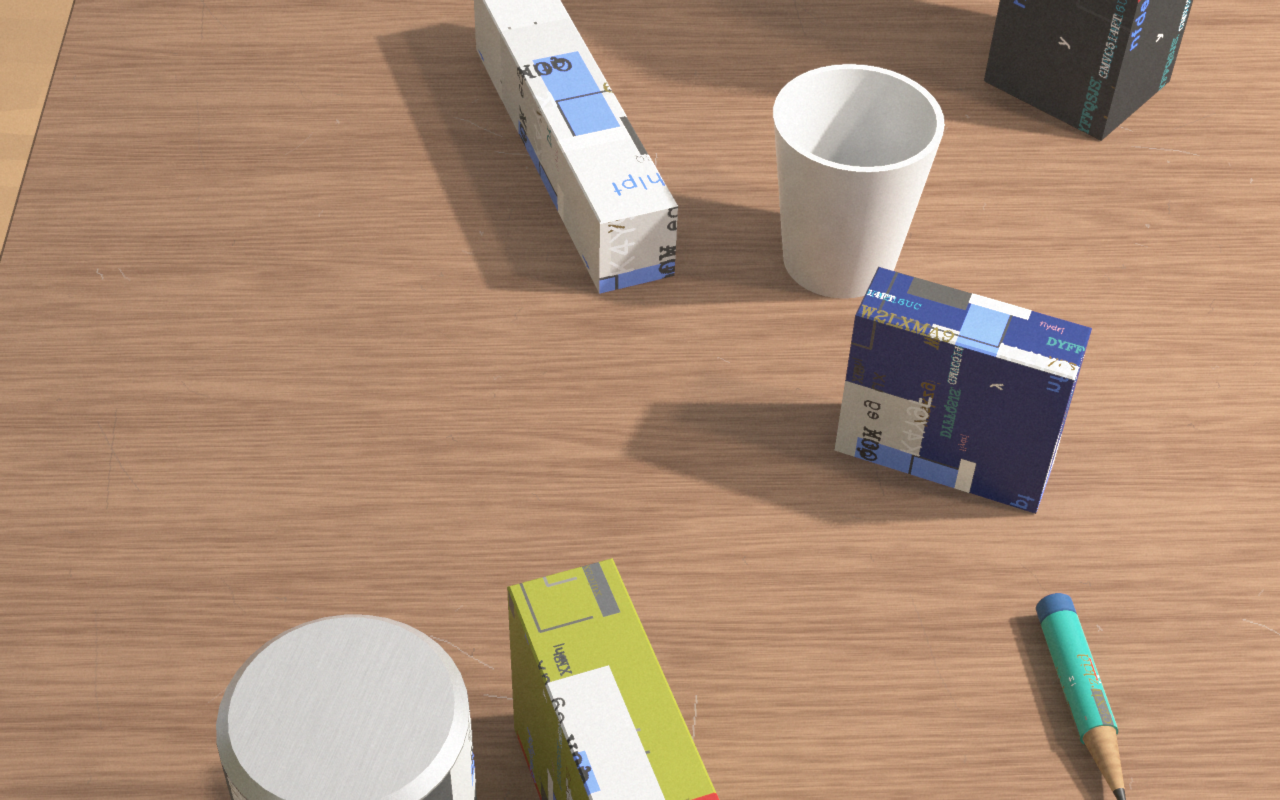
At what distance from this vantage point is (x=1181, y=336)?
0.81 m

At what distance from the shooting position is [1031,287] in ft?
2.71

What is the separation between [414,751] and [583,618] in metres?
0.08

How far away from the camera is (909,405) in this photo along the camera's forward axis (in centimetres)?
72.1

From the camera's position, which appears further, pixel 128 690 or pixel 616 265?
pixel 616 265

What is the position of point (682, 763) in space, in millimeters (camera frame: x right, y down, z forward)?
(13, 110, 555)

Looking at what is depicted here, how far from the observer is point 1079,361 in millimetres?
684

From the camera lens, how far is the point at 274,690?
54.1cm

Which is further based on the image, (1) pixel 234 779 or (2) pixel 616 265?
(2) pixel 616 265

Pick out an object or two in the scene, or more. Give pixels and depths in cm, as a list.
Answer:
- box (579,141): 82.3 cm
- marker (1082,686): 66.5 cm

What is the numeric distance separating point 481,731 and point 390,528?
102 mm

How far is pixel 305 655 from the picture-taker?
0.55 metres

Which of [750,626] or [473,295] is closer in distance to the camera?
[750,626]

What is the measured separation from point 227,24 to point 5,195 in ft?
3.15

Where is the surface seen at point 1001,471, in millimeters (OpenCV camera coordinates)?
(143, 28, 727)

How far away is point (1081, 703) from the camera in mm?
661

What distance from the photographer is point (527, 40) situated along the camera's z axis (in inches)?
34.37

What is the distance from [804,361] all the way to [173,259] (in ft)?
0.94
